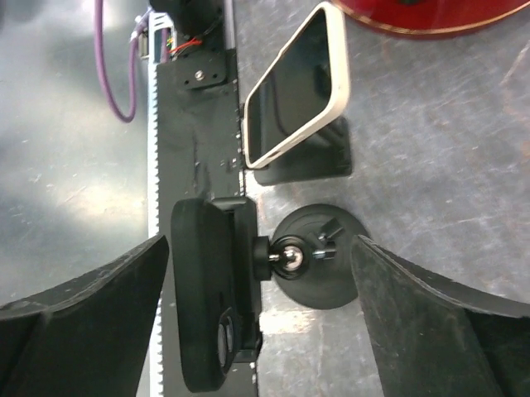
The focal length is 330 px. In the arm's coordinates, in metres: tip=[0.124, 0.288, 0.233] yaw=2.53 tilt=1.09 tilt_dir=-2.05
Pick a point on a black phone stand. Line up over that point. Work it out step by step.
Black phone stand: at (319, 273)
Going straight down, the gripper lands at: (278, 249)
Error right in the picture ≈ 0.011 m
Error up in the picture ≈ -0.016 m
Picture right, in the arm's axes = (cos(yaw), sin(yaw)) = (cos(2.53), sin(2.53)) = (-0.819, 0.574)
Picture up, in the arm's axes = (-sin(yaw), cos(yaw)) = (-0.574, -0.819)
Move = error right · picture right + error up · picture up = 0.011 · (-0.819, 0.574) + (-0.016) · (-0.574, -0.819) = (0.000, 0.019) m
New position = tip + move = (0.124, 0.288) + (0.000, 0.019) = (0.124, 0.307) m
Distance to move = √(0.000² + 0.019²) = 0.019 m
Already lined up (within 0.02 m)? 0.019 < 0.02, so yes
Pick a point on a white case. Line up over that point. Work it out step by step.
White case: at (298, 88)
Going straight down, the gripper lands at: (278, 249)
Error right in the picture ≈ 0.013 m
Error up in the picture ≈ 0.114 m
Picture right, in the arm's axes = (cos(yaw), sin(yaw)) = (cos(2.53), sin(2.53)) = (-0.819, 0.574)
Picture up, in the arm's axes = (-sin(yaw), cos(yaw)) = (-0.574, -0.819)
Move = error right · picture right + error up · picture up = 0.013 · (-0.819, 0.574) + 0.114 · (-0.574, -0.819) = (-0.076, -0.086) m
New position = tip + move = (0.124, 0.288) + (-0.076, -0.086) = (0.048, 0.202) m
Distance to move = √((-0.076)² + (-0.086)²) = 0.115 m
Already lined up (within 0.02 m)? 0.115 ≥ 0.02, so no
